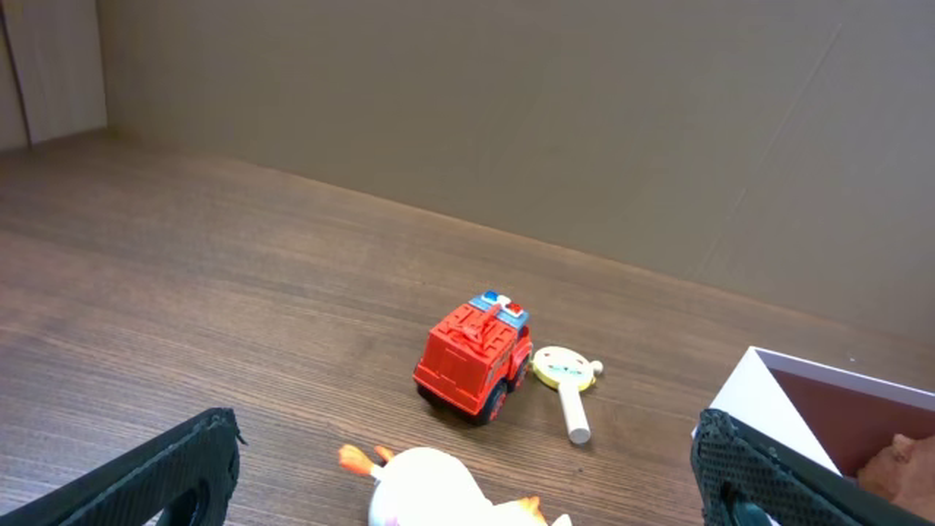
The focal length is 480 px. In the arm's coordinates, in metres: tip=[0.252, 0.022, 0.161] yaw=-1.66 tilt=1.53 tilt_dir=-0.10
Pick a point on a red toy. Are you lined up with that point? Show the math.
Red toy: at (472, 366)
Spot straight below the gripper: below the picture
Error right in the picture ≈ 0.032 m
Error up in the picture ≈ 0.162 m
Picture right, in the arm's axes = (cos(yaw), sin(yaw)) = (cos(-1.66), sin(-1.66)) = (-0.089, -0.996)
Picture up, in the arm's axes = (-sin(yaw), cos(yaw)) = (0.996, -0.089)
Move = error right · picture right + error up · picture up = 0.032 · (-0.089, -0.996) + 0.162 · (0.996, -0.089) = (0.159, -0.046) m
New position = tip + move = (0.252, 0.022) + (0.159, -0.046) = (0.411, -0.024) m
Length of the move = √(0.159² + (-0.046)²) = 0.166 m
Lined up (within 0.02 m)? 0.166 ≥ 0.02, so no
